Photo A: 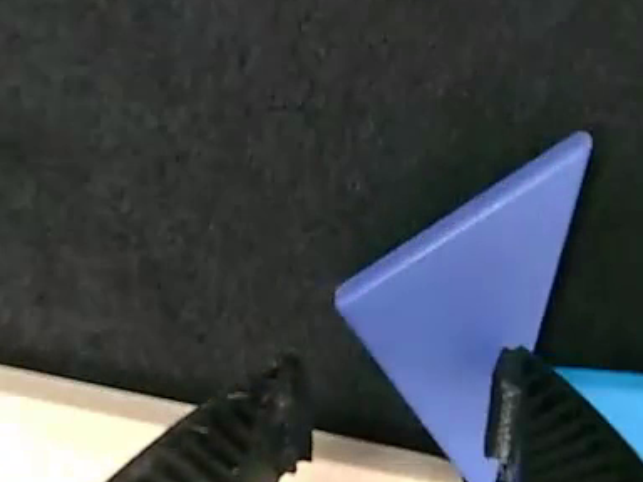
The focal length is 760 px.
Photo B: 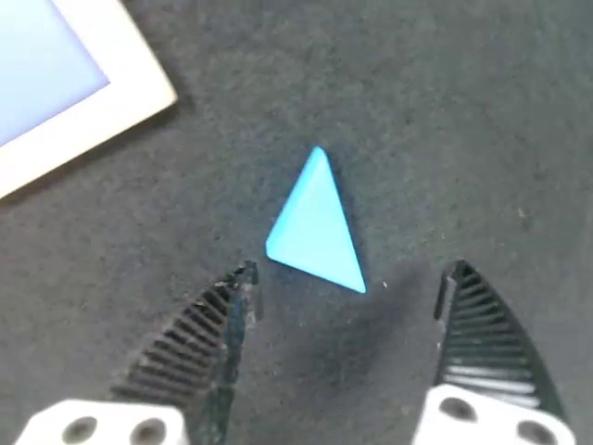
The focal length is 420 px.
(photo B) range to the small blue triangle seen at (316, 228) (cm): 13
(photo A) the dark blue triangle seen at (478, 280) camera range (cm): 13
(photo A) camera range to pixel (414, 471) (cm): 14
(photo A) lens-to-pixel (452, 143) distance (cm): 13
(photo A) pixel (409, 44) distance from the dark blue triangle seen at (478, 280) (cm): 4
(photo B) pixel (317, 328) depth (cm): 15
